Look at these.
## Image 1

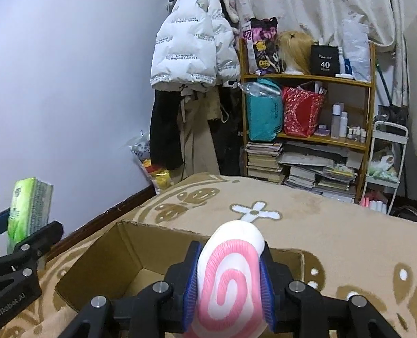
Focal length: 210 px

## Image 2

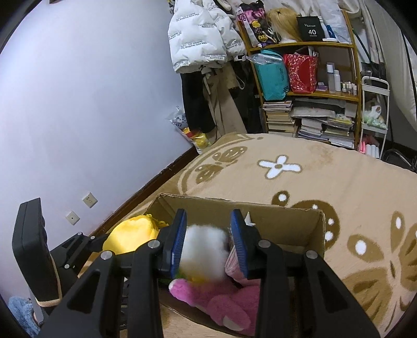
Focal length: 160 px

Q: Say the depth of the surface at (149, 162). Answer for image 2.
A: 118.9 cm
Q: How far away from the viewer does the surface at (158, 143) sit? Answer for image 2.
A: 118.9 cm
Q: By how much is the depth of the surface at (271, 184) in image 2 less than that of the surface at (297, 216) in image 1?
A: 7.4 cm
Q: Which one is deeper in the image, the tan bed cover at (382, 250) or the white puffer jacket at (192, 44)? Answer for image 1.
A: The white puffer jacket
